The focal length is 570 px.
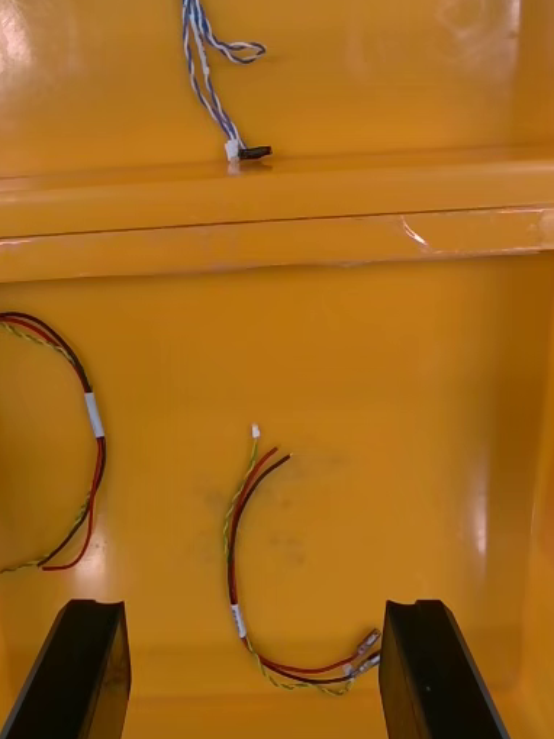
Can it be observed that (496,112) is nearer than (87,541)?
Yes

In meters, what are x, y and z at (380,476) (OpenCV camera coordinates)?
(0.053, 0.055, 0.302)

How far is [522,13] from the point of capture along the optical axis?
0.228 m

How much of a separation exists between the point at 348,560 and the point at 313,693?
0.314 ft

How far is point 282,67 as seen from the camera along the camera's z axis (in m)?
0.231

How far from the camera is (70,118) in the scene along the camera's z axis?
23.5 centimetres

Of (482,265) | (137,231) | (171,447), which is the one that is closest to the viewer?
(137,231)

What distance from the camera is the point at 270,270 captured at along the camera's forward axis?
0.262m

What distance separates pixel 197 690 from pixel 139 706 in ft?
0.119

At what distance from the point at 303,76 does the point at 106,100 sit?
0.275ft

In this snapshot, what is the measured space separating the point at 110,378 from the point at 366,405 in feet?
0.414

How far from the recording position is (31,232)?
191mm

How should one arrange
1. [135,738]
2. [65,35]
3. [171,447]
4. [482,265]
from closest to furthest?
[65,35]
[482,265]
[171,447]
[135,738]

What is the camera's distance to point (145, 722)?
13.45 inches

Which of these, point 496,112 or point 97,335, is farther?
point 97,335

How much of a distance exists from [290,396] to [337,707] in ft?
0.660

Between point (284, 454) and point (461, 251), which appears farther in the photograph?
point (284, 454)

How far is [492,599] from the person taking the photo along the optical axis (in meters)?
0.332

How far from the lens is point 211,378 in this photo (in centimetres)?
28.0

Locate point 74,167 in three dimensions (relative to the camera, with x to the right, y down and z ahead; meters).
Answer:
(-0.089, -0.089, 0.243)

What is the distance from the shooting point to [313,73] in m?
0.232

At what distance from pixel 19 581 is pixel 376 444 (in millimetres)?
212

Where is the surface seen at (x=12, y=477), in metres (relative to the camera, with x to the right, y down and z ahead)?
(-0.138, 0.056, 0.296)
